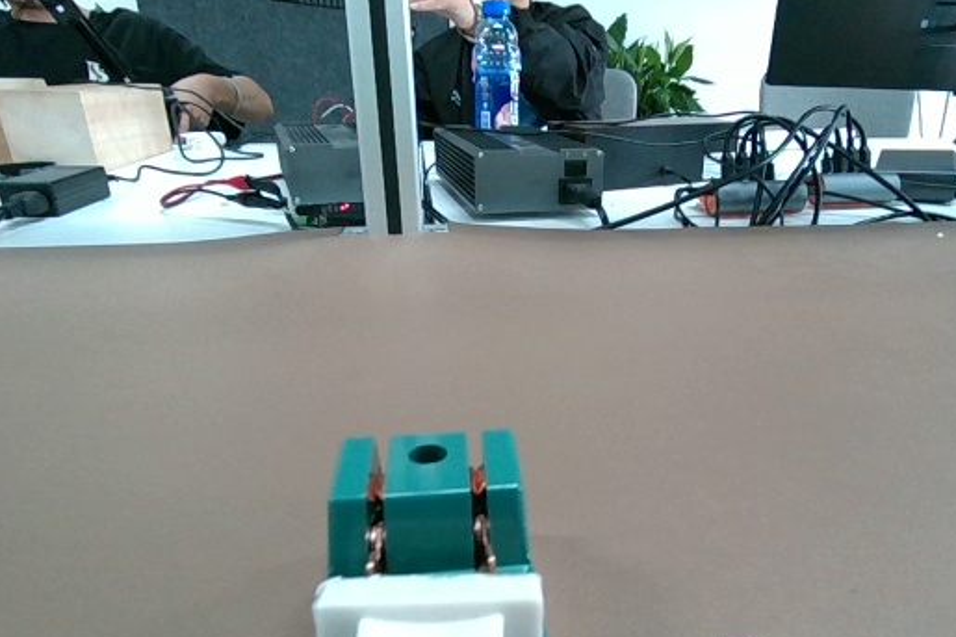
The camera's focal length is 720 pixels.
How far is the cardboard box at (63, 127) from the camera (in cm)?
89.0
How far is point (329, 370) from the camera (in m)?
0.316
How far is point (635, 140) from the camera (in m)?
0.767
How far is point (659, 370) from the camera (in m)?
0.320
